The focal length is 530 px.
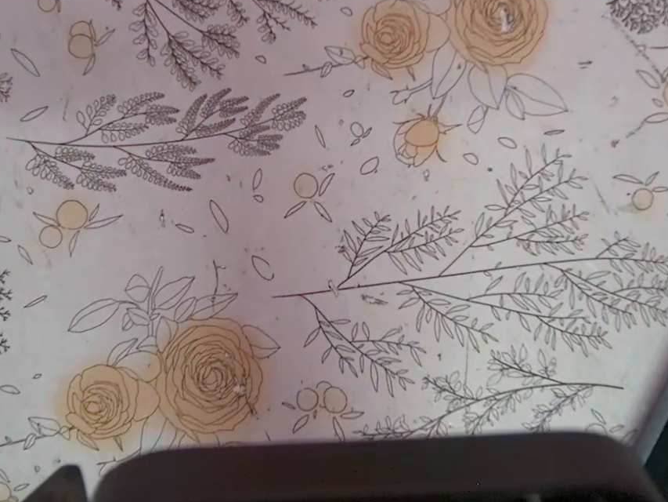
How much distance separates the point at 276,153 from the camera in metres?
0.194

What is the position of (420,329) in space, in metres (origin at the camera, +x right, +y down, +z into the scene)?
(0.032, 0.027, 0.202)

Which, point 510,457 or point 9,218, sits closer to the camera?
point 510,457

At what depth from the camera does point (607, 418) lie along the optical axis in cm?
20.8

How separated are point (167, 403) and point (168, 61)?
4.67 inches

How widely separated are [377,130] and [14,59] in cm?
13.7

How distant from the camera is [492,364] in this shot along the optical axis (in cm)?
20.4

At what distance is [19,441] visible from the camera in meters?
0.201

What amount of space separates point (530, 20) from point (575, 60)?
0.074 feet

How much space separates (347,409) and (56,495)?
123 millimetres

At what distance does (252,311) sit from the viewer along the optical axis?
0.654ft

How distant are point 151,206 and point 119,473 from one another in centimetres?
14.5

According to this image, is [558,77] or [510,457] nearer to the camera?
[510,457]

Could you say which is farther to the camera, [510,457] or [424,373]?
[424,373]

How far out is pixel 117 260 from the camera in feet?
0.644

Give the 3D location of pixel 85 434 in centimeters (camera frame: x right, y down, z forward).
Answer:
(-9.1, 6.2, 20.2)

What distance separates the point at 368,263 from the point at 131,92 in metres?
0.107

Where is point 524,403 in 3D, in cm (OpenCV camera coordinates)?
(7.2, 5.3, 20.6)

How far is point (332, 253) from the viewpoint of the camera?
0.651 ft

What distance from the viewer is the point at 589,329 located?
20.5 cm

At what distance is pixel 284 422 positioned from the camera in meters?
0.203
